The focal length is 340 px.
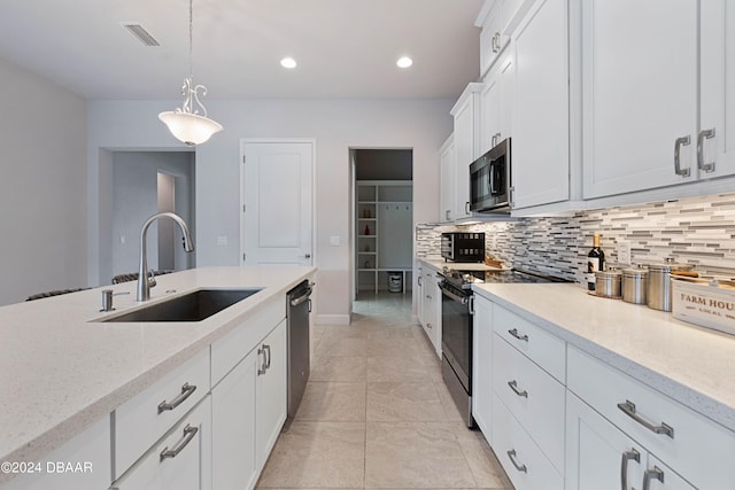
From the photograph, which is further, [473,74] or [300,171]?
[300,171]

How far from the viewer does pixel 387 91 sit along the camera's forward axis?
165 inches

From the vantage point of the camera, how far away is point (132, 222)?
5.92 m

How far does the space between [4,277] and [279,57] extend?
11.7ft

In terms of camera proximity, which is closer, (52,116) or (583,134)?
(583,134)

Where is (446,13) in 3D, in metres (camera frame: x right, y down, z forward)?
(0.62, -1.82, 2.69)

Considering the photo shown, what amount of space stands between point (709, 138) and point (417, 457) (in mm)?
1749

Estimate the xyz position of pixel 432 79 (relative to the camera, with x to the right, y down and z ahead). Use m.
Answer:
(0.73, -1.86, 3.85)

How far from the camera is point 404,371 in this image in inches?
114

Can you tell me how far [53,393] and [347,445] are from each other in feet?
5.22

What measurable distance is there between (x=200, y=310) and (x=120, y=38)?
2.82m

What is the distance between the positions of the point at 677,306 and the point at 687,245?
333 millimetres

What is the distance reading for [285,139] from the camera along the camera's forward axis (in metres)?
4.43

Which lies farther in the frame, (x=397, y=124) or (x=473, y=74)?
(x=397, y=124)

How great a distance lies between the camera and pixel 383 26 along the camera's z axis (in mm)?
2875

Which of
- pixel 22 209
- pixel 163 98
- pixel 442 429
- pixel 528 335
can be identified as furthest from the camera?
pixel 163 98

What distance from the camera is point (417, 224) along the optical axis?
4.47 m

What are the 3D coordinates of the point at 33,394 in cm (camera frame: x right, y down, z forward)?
(-57, 26, 59)

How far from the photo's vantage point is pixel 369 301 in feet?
20.1

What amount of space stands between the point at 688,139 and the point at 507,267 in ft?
7.17

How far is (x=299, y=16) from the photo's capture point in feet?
8.96

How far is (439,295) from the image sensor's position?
300 cm

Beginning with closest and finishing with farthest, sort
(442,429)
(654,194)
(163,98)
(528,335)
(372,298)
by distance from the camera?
(654,194) < (528,335) < (442,429) < (163,98) < (372,298)
